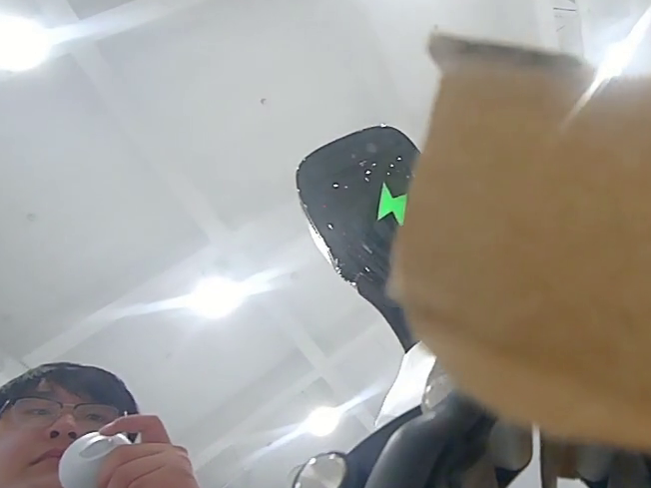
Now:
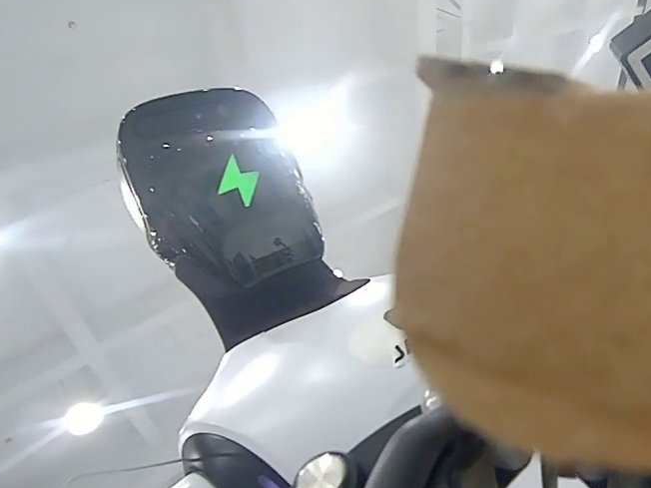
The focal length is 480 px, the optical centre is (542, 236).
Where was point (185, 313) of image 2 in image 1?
[378, 328]
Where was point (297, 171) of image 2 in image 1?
hidden
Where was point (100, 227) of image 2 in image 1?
[304, 263]
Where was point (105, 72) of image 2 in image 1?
[287, 135]
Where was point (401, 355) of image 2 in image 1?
hidden
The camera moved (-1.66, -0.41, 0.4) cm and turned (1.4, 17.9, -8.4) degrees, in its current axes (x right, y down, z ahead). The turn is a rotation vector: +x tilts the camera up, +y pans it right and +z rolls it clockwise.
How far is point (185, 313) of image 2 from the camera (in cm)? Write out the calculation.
Match in image 1: (378, 328)
Lens distortion: too large to triangulate
Estimated depth ~ 401.1 cm
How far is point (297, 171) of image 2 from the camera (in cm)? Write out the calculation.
Match in image 1: hidden, so can't triangulate
Estimated depth ~ 53.1 cm
